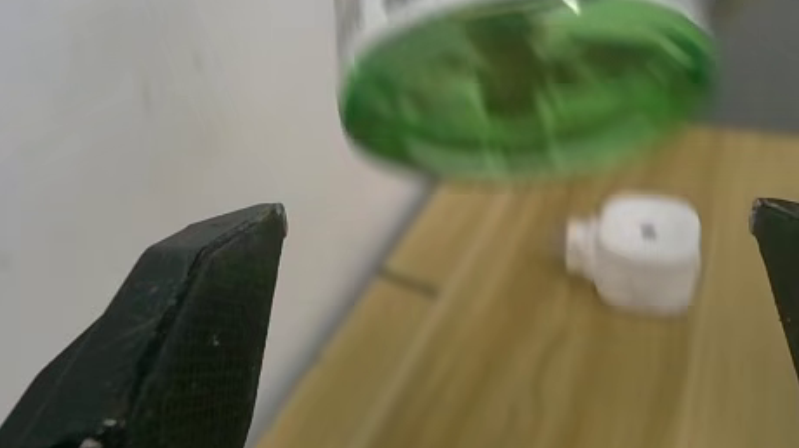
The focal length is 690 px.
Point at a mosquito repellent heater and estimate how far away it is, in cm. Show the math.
Location: (640, 254)
Edge pixels: (562, 243), (700, 260)
Span in the image = sqrt((700 - 562)**2 + (260 - 243)**2) = 139 px
True span ~ 7.5 cm
Distance from the camera = focal length * true span / span in the image = 690 * 7.5 / 139 = 37.2 cm
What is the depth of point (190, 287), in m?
0.070
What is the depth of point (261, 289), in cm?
9.1
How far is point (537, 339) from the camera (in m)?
0.373
